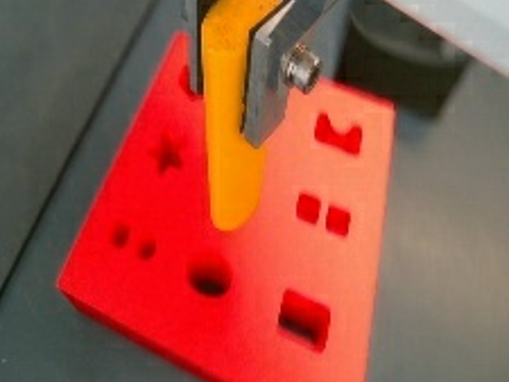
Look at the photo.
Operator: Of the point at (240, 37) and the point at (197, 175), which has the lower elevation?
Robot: the point at (197, 175)
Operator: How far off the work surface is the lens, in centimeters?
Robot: 31.1 centimetres
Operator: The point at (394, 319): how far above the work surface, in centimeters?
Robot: 0.0 centimetres
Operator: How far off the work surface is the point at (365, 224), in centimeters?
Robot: 4.9 centimetres
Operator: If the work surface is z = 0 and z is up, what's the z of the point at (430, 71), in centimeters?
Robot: 4.9 centimetres
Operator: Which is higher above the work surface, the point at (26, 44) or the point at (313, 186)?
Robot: the point at (26, 44)
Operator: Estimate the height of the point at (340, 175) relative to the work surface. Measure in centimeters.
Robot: 4.9 centimetres
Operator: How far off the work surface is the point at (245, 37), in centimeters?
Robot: 22.6 centimetres
